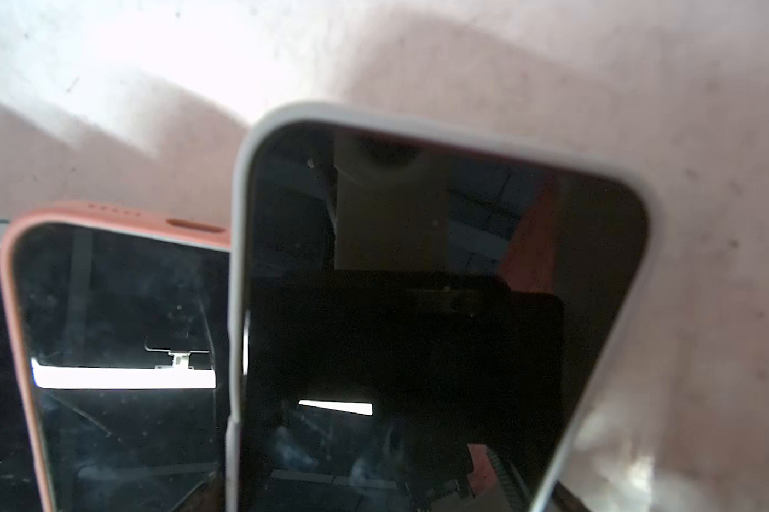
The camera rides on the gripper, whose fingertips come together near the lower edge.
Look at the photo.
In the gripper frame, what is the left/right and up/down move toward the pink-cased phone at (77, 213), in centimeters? 6.3 to the left, then 6.8 up
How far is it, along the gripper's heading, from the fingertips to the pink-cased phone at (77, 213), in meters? 0.015
